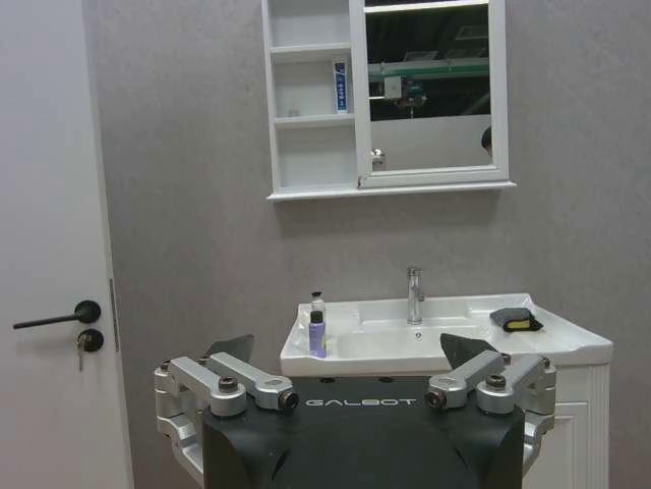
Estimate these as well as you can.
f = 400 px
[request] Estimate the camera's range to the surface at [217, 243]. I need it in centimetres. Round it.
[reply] Depth: 142 centimetres.
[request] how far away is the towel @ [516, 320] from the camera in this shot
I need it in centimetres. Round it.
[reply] The depth is 117 centimetres.
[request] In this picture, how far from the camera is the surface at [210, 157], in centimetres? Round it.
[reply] Around 139 centimetres.
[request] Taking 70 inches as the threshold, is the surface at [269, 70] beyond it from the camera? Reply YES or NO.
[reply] NO
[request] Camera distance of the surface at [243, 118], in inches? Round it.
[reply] Close to 54 inches.
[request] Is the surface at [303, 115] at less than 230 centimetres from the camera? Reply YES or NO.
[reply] YES
